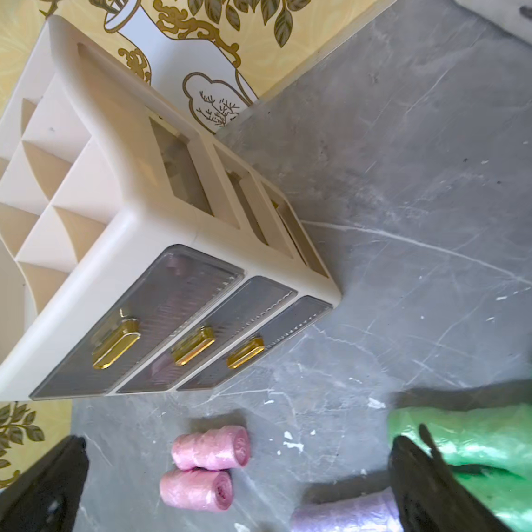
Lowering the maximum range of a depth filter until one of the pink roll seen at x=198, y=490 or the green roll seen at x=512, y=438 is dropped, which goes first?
the pink roll

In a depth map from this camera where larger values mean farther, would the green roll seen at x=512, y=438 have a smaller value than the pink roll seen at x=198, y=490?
yes

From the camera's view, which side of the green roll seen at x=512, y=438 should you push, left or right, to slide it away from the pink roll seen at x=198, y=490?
left

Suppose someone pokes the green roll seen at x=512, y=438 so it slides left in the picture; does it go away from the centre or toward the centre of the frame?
toward the centre

